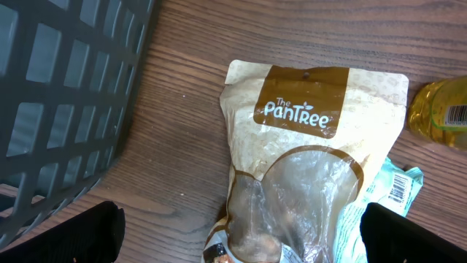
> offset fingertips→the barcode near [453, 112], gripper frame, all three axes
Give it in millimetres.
right 172, then up 5, then forward 101
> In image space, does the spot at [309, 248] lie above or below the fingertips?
below
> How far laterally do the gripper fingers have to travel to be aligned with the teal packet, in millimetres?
right 145
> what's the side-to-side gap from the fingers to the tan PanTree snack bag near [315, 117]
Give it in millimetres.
right 67
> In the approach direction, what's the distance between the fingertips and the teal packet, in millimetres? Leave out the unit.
99
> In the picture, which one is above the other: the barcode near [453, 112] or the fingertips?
the barcode near [453, 112]
